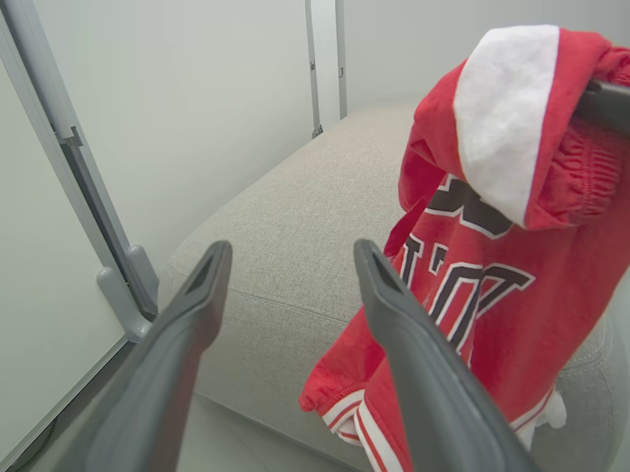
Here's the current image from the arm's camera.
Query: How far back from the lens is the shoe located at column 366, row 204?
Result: The camera can't see the shoe from here.
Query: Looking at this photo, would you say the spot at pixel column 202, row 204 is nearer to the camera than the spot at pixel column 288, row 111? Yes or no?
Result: yes
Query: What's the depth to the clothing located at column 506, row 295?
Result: I'd say 0.170 m.
